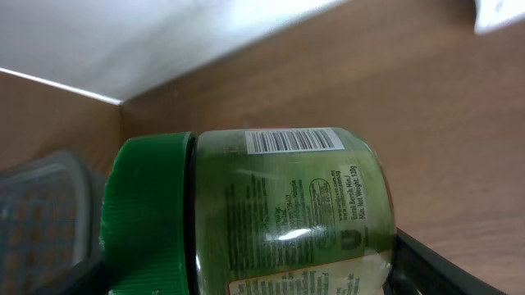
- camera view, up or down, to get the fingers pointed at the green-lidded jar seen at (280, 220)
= up
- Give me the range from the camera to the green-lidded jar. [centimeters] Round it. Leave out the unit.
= 7
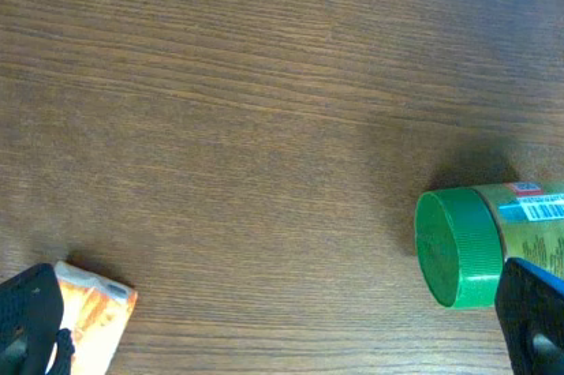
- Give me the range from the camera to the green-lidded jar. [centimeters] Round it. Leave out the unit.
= 23
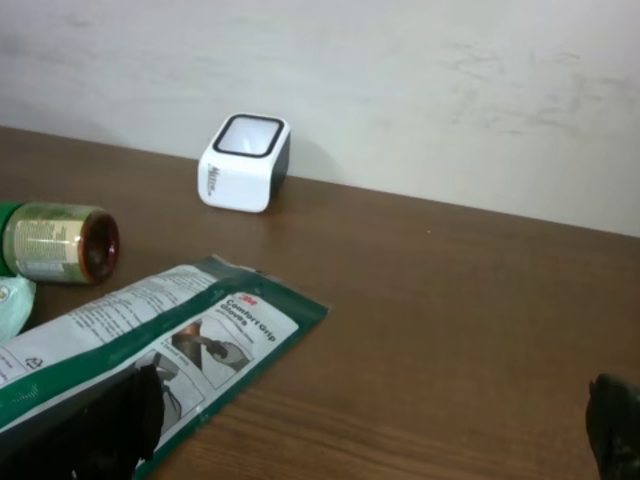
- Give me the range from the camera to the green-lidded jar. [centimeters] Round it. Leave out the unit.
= 34
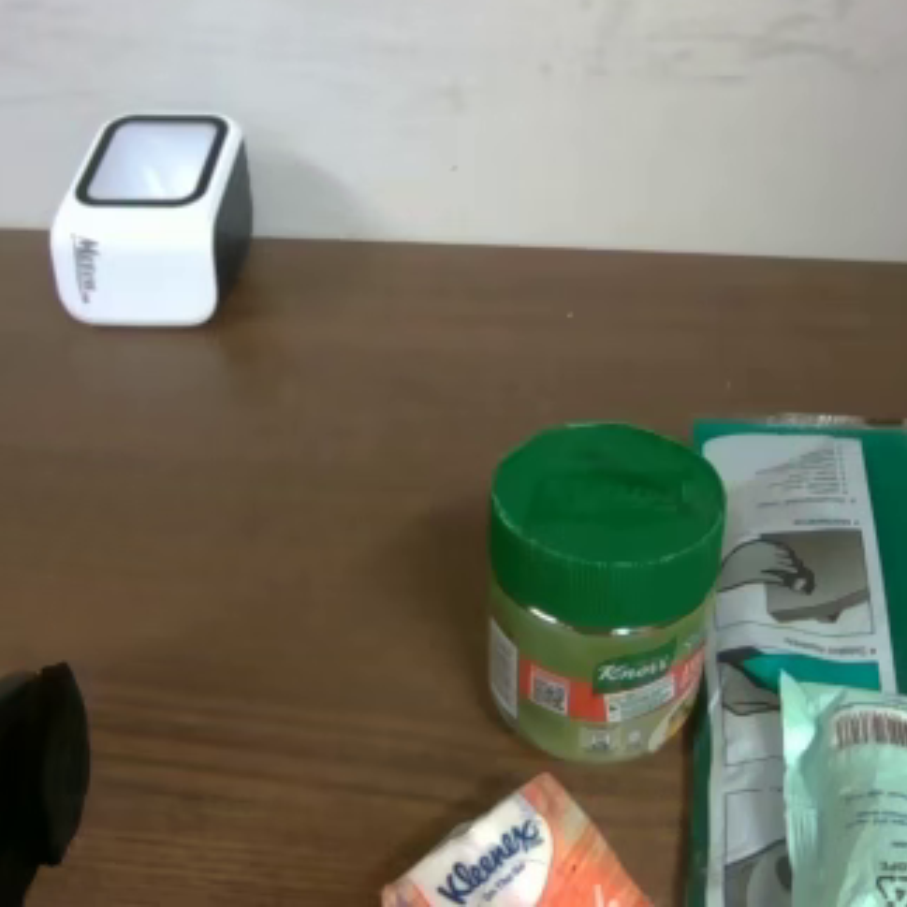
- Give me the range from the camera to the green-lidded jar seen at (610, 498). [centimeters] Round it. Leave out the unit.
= 25
